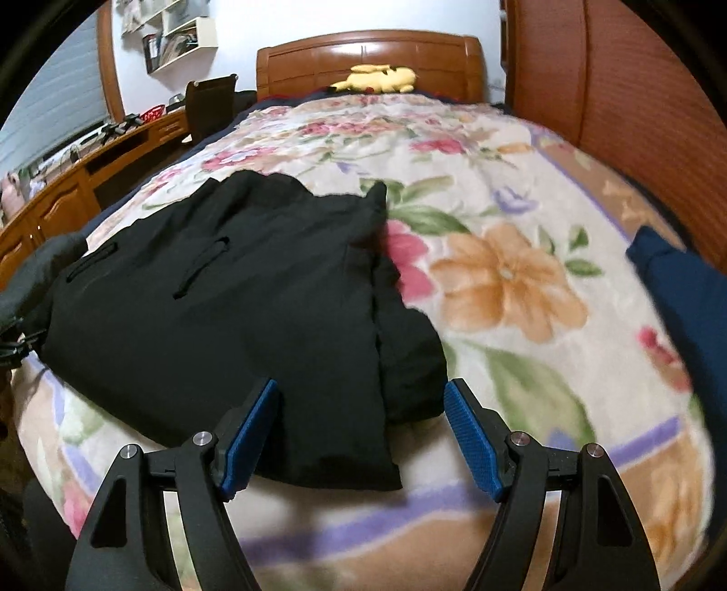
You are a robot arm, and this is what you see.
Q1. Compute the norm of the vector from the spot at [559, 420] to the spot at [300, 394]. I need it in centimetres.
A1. Approx. 14.5 cm.

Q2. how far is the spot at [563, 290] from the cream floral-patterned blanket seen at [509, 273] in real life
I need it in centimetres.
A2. Approx. 5.4 cm.

